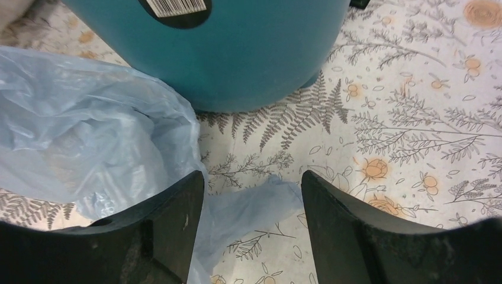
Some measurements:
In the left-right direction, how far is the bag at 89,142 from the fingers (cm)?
11 cm to the left
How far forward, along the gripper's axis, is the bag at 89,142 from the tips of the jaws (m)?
0.03 m
